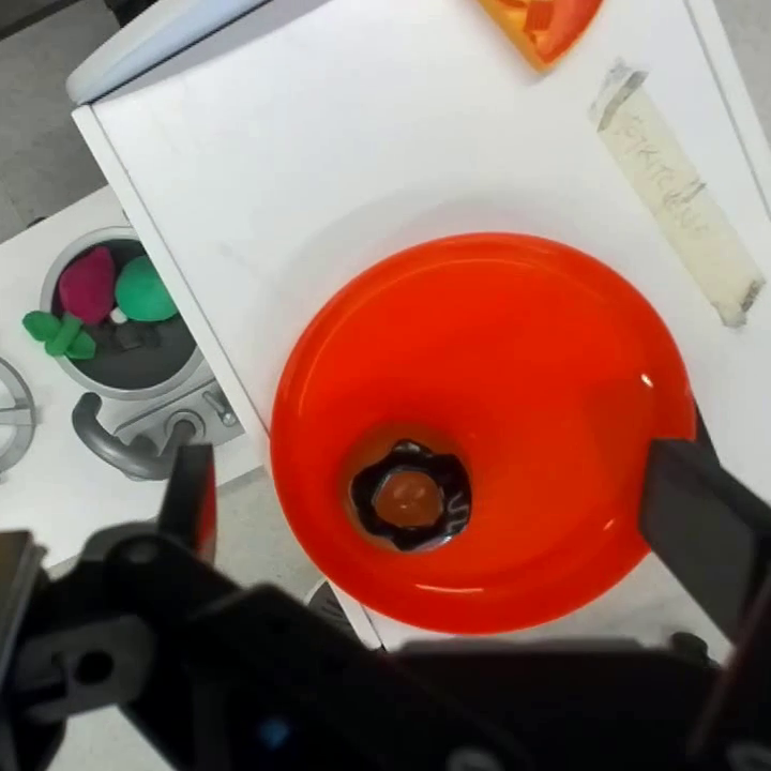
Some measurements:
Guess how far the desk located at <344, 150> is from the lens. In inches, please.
Roughly 13.4 in.

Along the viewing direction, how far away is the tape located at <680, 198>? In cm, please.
Roughly 33.8 cm.

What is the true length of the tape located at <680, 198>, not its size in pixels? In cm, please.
Roughly 12.1 cm.

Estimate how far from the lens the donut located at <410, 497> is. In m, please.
Roughly 0.345 m.

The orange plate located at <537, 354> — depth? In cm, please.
Roughly 35.3 cm.

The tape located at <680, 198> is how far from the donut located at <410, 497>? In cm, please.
Roughly 17.4 cm.

